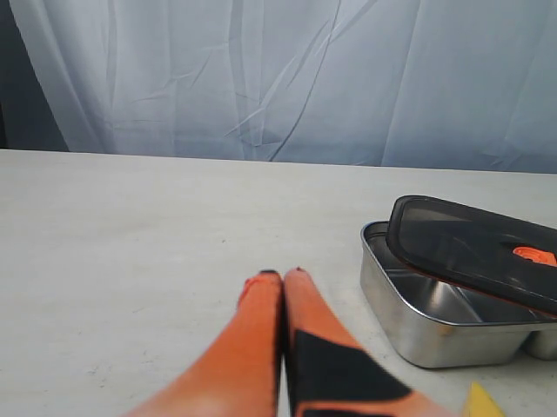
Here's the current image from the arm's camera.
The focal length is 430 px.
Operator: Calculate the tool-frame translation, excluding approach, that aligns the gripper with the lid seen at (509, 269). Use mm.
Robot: Right by 171 millimetres; down by 98 millimetres
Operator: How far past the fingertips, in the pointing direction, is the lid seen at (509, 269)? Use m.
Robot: About 0.180 metres
